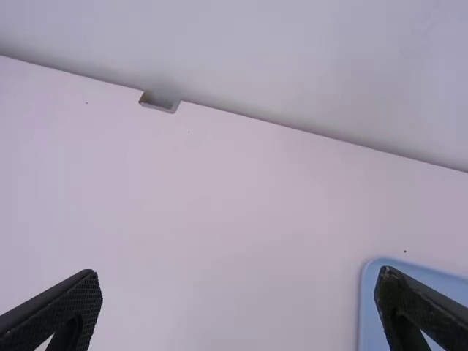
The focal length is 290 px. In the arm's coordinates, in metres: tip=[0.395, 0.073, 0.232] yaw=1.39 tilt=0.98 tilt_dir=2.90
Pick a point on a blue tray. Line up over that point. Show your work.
Blue tray: at (454, 287)
Where the gripper would land: (219, 325)
Error right in the picture ≈ 0.306 m
Error up in the picture ≈ 0.044 m
Picture right, in the arm's axes = (cos(yaw), sin(yaw)) = (cos(1.39), sin(1.39)) = (0.180, 0.984)
Picture up, in the arm's axes = (-sin(yaw), cos(yaw)) = (-0.984, 0.180)
Move = error right · picture right + error up · picture up = 0.306 · (0.180, 0.984) + 0.044 · (-0.984, 0.180) = (0.012, 0.309) m
Target = tip + move = (0.395, 0.073) + (0.012, 0.309) = (0.407, 0.382) m
Distance to move = √(0.012² + 0.309²) = 0.309 m
Already lined up (within 0.02 m)? 0.309 ≥ 0.02, so no
